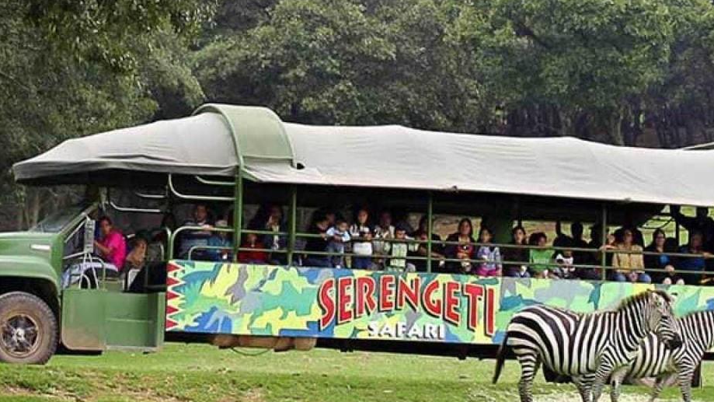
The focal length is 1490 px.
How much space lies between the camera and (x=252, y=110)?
20.1 m

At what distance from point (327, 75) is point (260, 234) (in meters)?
36.4

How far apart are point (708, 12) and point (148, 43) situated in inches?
1354

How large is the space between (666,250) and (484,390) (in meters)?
3.56

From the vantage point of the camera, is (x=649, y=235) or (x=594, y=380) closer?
(x=594, y=380)

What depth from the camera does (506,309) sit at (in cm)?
2044

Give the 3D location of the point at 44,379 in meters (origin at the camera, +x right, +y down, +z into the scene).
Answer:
(-3.86, 2.21, 18.53)

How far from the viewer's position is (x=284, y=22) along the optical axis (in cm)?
5591

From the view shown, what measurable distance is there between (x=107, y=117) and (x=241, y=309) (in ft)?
59.4

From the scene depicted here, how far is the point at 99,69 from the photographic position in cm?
3479

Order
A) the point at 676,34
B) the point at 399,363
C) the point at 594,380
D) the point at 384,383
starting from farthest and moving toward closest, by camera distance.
the point at 676,34 → the point at 399,363 → the point at 384,383 → the point at 594,380

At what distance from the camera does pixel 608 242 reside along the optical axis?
2184 cm

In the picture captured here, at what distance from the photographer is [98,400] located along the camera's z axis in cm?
1830

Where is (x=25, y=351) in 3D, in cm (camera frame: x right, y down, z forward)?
(-426, 192, 1923)

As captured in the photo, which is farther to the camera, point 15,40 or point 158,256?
point 15,40

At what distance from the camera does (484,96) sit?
61614 millimetres

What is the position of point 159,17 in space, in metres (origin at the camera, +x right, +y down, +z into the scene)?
(-2.45, -2.27, 18.58)

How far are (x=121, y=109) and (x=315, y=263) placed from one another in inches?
731

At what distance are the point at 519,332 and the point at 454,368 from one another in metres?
9.83

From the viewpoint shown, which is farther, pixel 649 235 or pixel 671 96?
pixel 671 96

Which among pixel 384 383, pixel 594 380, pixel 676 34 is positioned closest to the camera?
pixel 594 380

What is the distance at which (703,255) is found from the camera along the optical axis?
21.6 metres

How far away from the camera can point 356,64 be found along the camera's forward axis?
5629 centimetres
